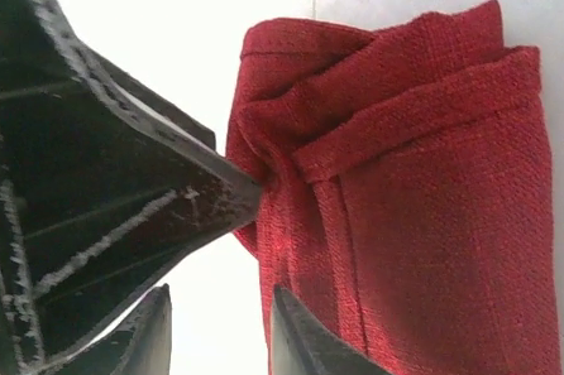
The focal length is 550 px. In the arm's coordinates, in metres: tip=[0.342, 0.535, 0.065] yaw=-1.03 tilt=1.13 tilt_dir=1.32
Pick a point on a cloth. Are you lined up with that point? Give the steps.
Cloth: at (390, 140)
Spot straight below the gripper: (220, 294)
Error right in the picture ~ 0.037 m
Error up in the picture ~ 0.042 m
Picture right, in the arm's axes = (cos(yaw), sin(yaw)) = (cos(-1.03), sin(-1.03)) = (0.515, -0.857)
Picture up, in the arm's axes = (-sin(yaw), cos(yaw)) = (0.857, 0.515)
Move = error right * picture right + error up * picture up = 0.037 * (0.515, -0.857) + 0.042 * (0.857, 0.515) = (0.055, -0.010) m
New position = tip + move = (0.342, 0.535) + (0.055, -0.010) = (0.397, 0.525) m
Length of the move = sqrt(0.055**2 + (-0.010)**2) = 0.056 m
Lined up (within 0.02 m)? 0.056 >= 0.02, so no
